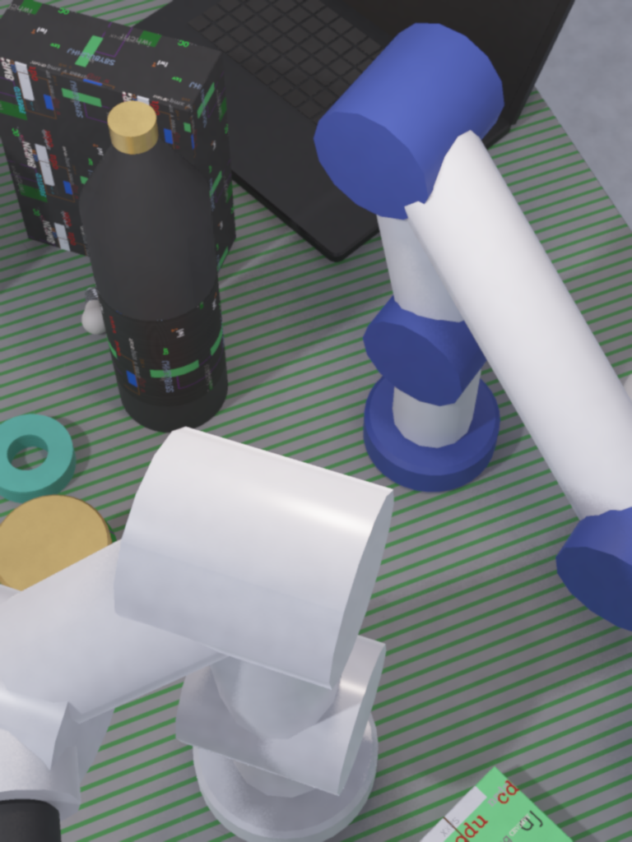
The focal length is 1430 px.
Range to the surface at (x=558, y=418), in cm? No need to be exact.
83
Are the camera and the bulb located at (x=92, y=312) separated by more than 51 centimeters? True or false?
True
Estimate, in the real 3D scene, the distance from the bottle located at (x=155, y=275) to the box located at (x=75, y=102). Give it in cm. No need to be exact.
18
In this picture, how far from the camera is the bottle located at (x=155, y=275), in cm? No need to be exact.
96
